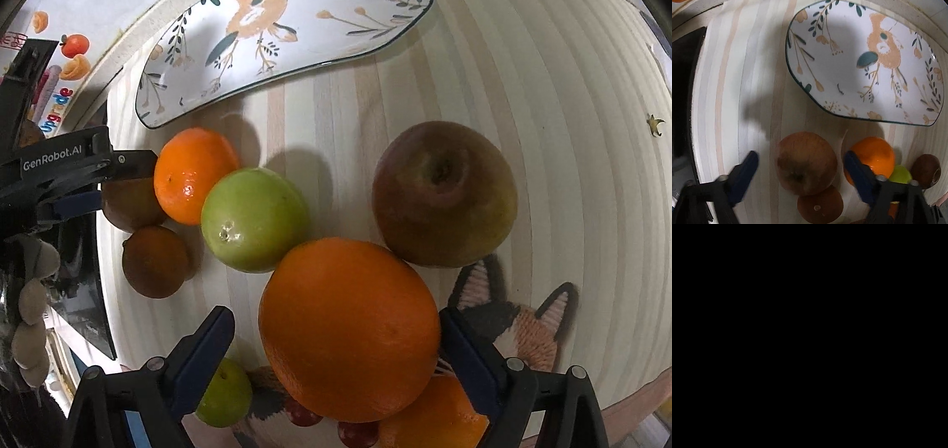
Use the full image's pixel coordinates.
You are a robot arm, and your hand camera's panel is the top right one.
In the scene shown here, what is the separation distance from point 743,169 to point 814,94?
89mm

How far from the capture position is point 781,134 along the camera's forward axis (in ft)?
0.481

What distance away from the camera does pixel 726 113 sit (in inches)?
5.56

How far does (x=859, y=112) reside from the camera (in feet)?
0.420

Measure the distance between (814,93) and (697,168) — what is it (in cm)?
22.6

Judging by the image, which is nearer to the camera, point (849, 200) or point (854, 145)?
point (854, 145)

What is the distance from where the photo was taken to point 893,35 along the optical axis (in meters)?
0.143

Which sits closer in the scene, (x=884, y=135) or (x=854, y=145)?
(x=854, y=145)

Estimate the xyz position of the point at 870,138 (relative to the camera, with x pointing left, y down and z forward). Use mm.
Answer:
(-68, 28, 130)

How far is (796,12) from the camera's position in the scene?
14.2 centimetres

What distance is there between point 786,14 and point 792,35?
2.50 inches

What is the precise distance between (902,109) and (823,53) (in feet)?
0.418

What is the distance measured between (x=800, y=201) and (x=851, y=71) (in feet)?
0.522

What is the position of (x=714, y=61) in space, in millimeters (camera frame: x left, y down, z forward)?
(137, -77, 137)

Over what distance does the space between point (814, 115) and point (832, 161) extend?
2.33 inches

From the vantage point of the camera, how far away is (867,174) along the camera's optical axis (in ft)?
0.242

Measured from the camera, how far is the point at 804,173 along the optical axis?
0.095 m

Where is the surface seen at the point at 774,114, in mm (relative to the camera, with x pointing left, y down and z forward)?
(41, 3, 145)

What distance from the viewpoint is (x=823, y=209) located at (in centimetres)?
10.0

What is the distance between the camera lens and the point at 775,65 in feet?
0.471
